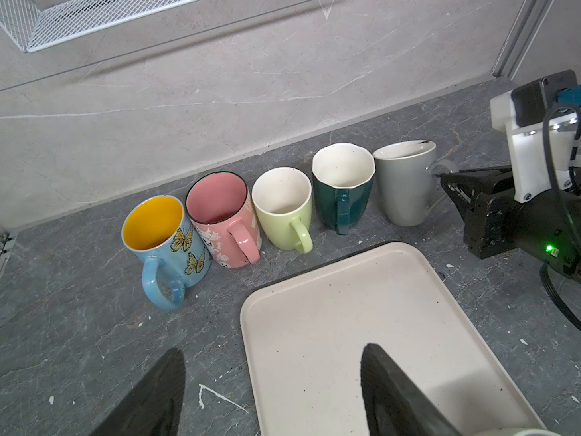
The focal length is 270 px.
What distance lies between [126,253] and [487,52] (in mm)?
856

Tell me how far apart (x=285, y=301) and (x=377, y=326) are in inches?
4.81

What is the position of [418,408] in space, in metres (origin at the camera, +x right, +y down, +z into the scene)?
(0.030, 0.042, 0.065)

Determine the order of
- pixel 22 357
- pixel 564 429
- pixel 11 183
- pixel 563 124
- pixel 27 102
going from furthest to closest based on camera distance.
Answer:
pixel 11 183 > pixel 27 102 > pixel 22 357 > pixel 564 429 > pixel 563 124

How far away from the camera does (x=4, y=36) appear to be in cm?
35.7

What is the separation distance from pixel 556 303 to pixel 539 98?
9.82 inches

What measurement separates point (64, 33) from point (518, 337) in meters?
0.631

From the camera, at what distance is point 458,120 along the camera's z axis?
57.0 cm

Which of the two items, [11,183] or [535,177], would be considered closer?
[535,177]

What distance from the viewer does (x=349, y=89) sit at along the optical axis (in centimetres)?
58.6

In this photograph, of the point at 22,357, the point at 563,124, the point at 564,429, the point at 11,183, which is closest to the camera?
the point at 563,124

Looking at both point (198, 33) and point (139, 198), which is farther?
point (139, 198)

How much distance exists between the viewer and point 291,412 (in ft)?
1.006

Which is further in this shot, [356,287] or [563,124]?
[356,287]

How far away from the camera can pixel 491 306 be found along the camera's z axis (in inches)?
14.12

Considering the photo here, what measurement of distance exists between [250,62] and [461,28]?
44.5 cm

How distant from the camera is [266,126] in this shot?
584 mm

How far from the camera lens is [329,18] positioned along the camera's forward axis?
479mm

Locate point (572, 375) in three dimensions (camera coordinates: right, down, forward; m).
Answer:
(0.300, 0.158, 0.312)

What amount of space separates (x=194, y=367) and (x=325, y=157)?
318 millimetres

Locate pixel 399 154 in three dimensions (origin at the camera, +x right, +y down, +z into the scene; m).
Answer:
(0.154, -0.085, 0.394)

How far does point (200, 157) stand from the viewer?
0.585 m

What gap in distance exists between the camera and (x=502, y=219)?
26.5 cm
